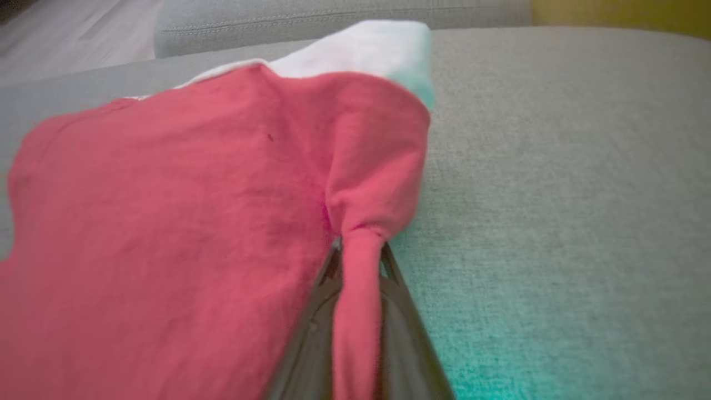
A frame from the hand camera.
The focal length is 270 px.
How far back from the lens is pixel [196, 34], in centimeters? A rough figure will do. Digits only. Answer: 37
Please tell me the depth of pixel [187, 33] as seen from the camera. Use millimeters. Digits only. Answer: 375
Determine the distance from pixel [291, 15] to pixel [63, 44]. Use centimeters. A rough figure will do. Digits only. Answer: 163
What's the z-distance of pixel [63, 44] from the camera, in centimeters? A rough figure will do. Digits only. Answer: 119
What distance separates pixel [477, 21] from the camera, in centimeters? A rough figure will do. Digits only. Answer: 35
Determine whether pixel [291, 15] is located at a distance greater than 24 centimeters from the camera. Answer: Yes.
